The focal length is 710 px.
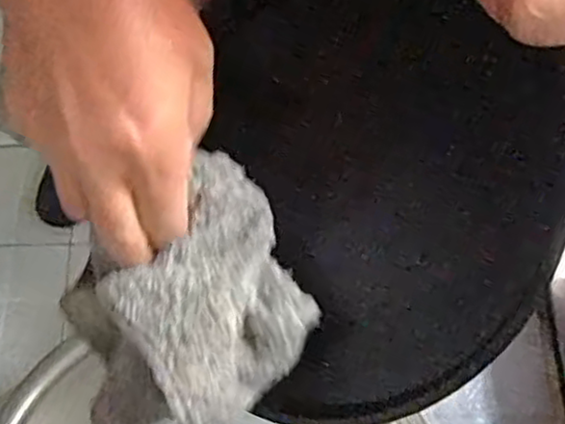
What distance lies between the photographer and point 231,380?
1.014ft

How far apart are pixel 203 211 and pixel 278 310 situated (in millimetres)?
62

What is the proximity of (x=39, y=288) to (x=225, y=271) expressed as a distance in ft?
2.084

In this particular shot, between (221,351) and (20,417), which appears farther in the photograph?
(20,417)

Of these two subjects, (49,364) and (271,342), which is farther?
(49,364)

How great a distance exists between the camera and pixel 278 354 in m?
0.322

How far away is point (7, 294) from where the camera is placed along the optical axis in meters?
0.889

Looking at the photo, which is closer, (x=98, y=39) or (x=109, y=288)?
(x=98, y=39)

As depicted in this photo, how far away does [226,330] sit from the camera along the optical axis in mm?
313

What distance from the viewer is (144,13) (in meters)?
0.287

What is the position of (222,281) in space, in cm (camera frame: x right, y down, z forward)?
(-2.7, 3.2, 32.3)

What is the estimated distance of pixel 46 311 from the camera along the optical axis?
0.874m

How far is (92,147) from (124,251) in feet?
0.196

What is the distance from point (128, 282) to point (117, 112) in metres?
0.090

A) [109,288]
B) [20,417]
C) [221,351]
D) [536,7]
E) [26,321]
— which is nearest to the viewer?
[536,7]

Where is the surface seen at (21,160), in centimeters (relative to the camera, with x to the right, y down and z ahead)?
(-36.5, -7.2, 98.1)

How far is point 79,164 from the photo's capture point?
1.000 feet

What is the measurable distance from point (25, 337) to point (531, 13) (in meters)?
0.757

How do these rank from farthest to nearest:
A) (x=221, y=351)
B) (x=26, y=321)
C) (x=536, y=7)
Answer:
(x=26, y=321) → (x=221, y=351) → (x=536, y=7)

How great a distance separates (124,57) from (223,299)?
11.3 cm

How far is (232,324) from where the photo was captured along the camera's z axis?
31.4cm

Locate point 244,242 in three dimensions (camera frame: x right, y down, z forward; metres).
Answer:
(-0.018, 0.015, 0.342)

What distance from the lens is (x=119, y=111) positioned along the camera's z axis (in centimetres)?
28.8
